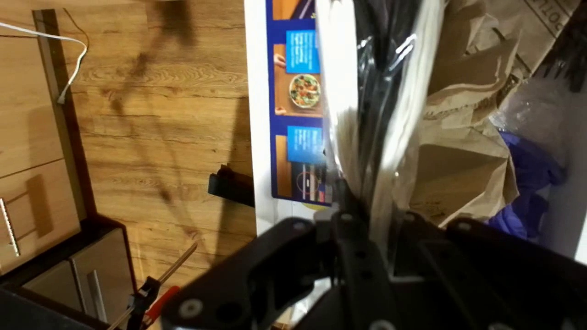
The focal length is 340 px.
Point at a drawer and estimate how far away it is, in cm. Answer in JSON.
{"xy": [35, 189], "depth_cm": 123.7}
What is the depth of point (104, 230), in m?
1.41
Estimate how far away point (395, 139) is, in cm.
12.8
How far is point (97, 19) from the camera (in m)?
1.20
